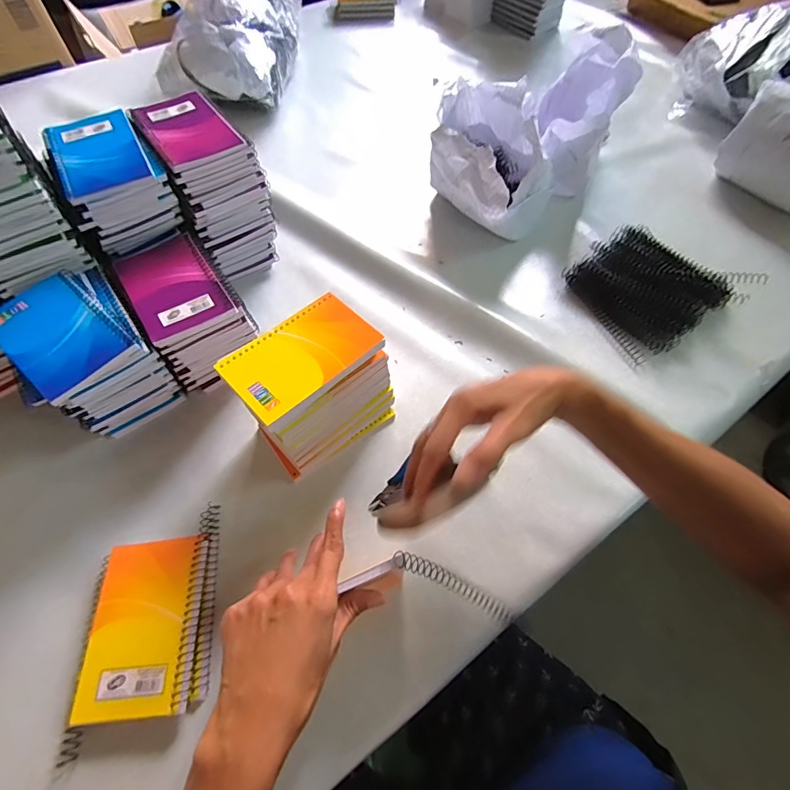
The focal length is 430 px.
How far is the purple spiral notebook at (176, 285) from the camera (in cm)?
43.6
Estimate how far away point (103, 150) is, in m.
0.436
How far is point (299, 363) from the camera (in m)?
0.377
